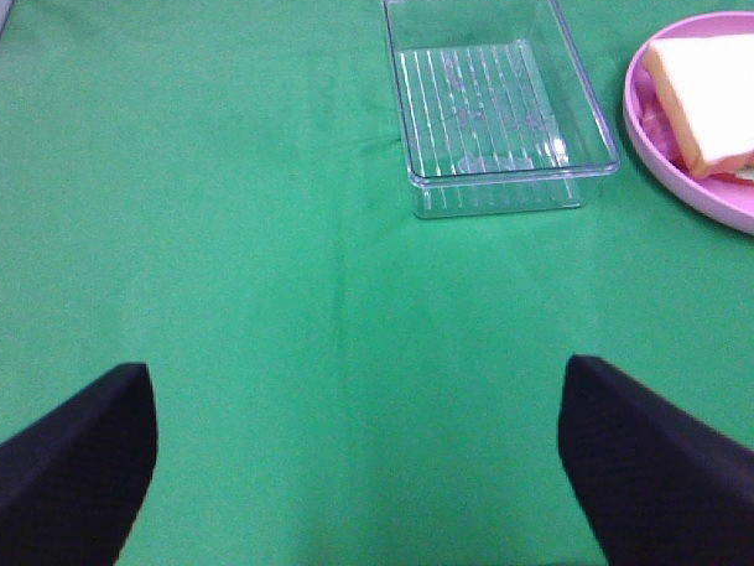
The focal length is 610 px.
(1) How far do I need to slide sideways to line up with the pink plate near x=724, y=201?
[1] right by 239 mm
[2] left by 239 mm
Solution: 1
(2) Determine if the end effector, advanced 400 mm along its pointing direction, would still be short of the pink plate.
[1] Yes
[2] No
Solution: 2
